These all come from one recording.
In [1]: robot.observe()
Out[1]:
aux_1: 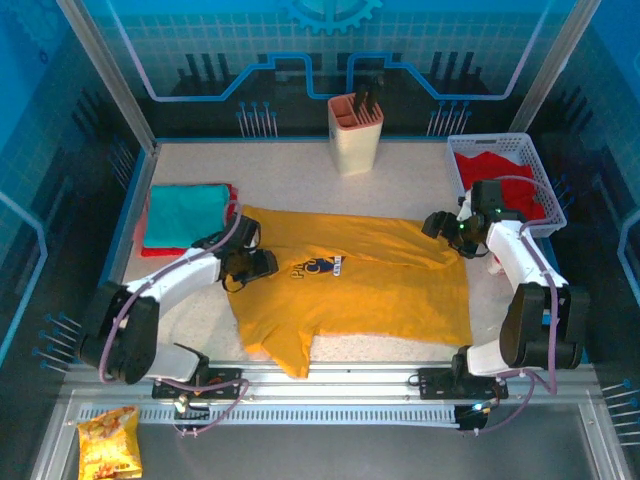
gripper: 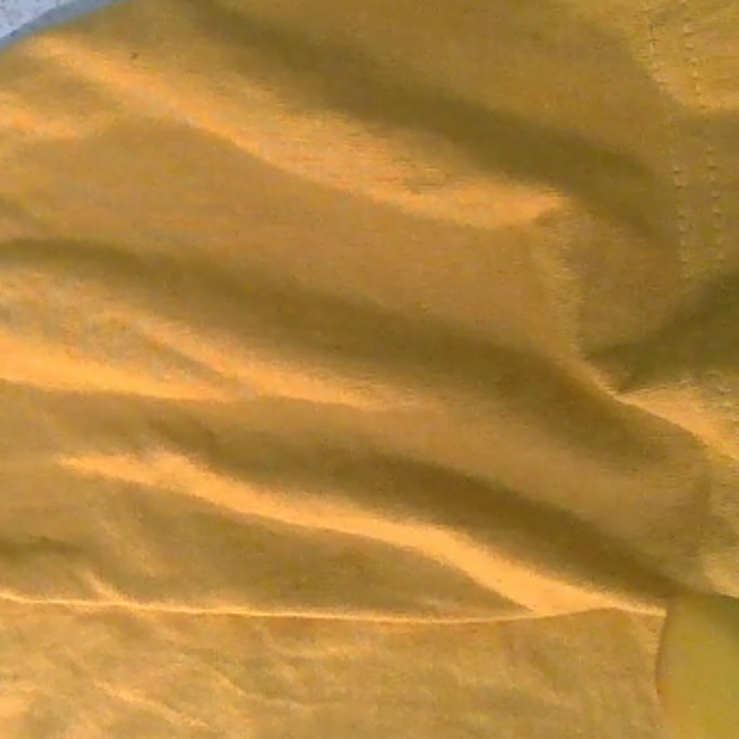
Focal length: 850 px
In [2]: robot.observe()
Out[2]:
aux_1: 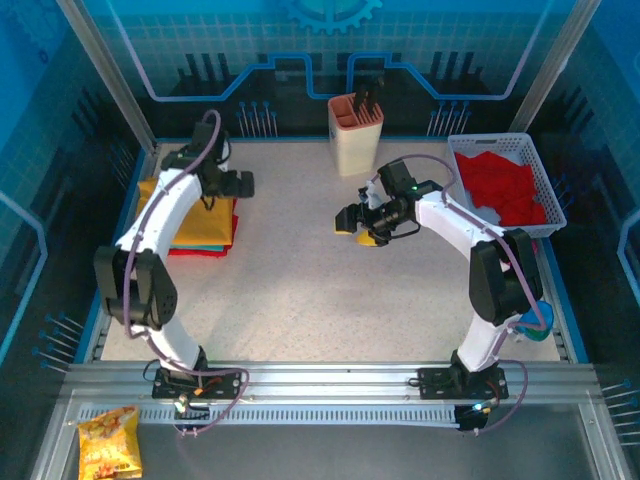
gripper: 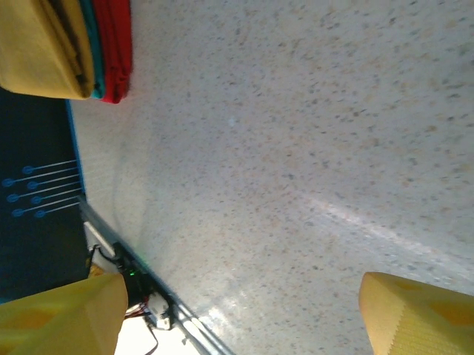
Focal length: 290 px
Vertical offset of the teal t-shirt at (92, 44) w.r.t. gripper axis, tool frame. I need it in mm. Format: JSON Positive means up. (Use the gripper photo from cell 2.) {"up_mm": 67}
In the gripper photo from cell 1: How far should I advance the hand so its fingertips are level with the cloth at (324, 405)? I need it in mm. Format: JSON {"answer_mm": 99}
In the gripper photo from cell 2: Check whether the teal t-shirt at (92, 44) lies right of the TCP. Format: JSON {"answer": false}
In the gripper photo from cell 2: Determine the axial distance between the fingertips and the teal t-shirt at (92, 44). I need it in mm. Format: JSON {"answer_mm": 271}
